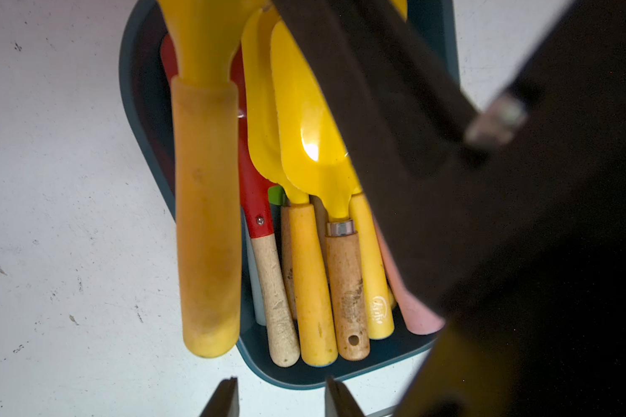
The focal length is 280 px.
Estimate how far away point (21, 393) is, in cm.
27.0
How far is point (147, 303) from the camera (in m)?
0.247
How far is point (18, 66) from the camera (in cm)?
17.8
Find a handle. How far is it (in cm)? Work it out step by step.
Position in the image: (220, 228)
Endpoints: (176, 217), (239, 216)
Apparent size = sqrt((239 - 176)^2 + (217 - 216)^2) = 63 px
True size: about 2.2 cm
Depth = focal length * true size / apparent size = 280 * 2.2 / 63 = 9.8 cm
